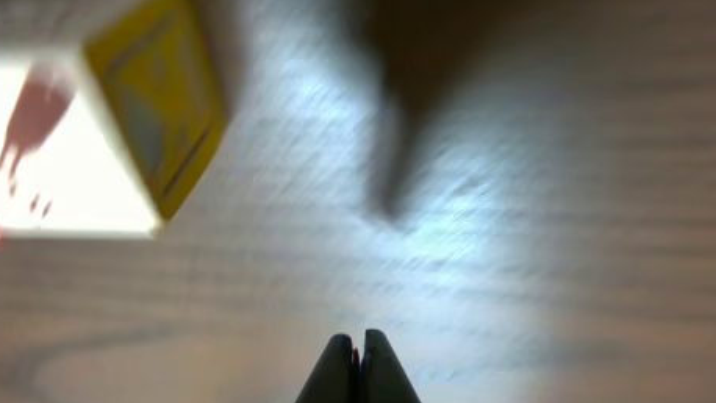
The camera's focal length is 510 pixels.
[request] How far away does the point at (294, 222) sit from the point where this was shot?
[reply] 4 in
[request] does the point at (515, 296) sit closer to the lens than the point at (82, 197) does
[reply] no
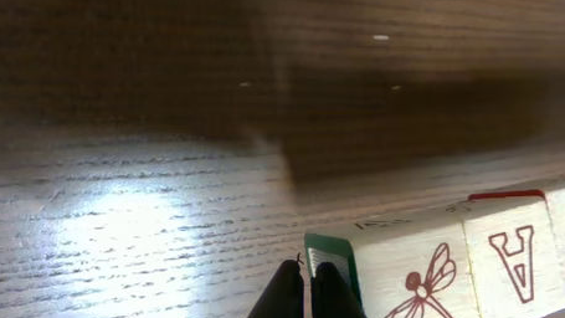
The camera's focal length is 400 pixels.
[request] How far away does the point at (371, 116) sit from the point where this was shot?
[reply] 5 in
